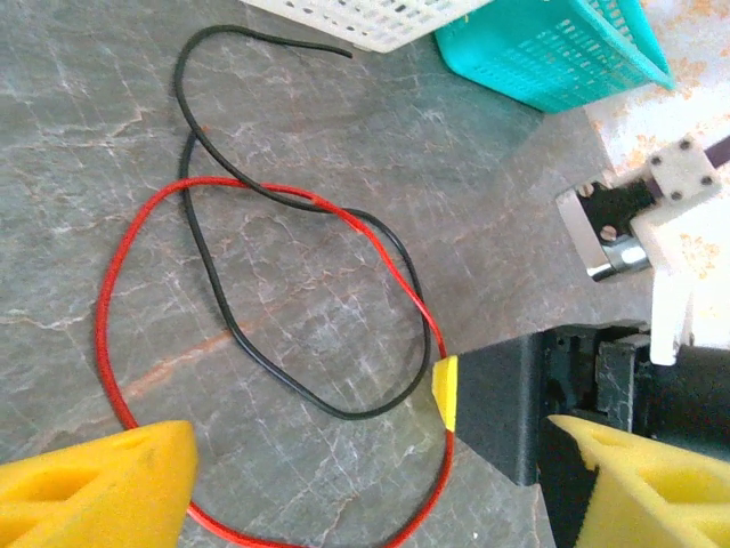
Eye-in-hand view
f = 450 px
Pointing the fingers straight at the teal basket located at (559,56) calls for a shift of 146mm right and 74mm up.
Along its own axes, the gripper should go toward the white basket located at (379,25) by 7mm right and 90mm up.
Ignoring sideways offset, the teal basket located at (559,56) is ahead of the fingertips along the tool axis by 309mm.
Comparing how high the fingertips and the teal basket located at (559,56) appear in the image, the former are lower.
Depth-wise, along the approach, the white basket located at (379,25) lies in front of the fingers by 228mm.
